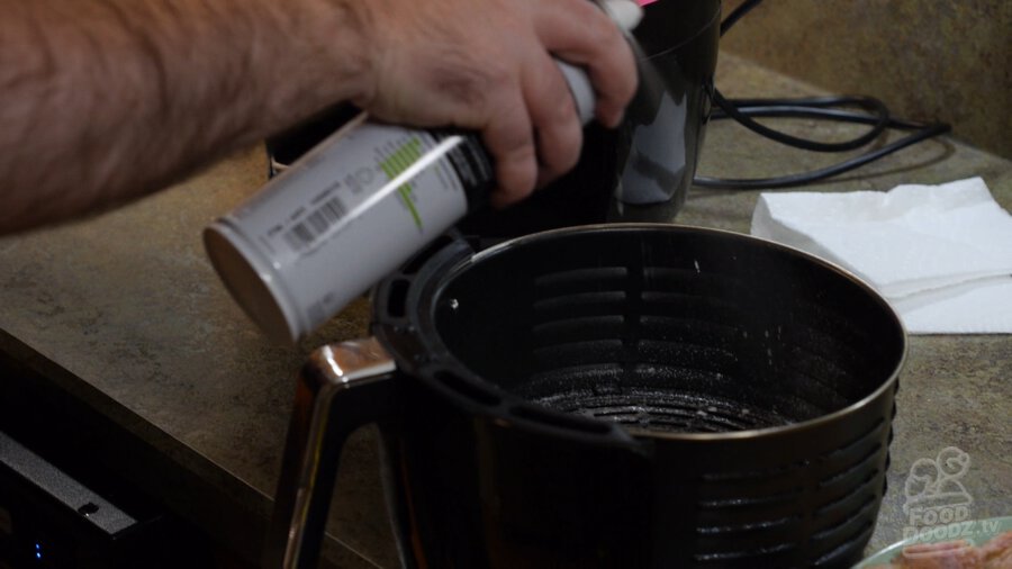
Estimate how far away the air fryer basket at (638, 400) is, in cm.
110.9
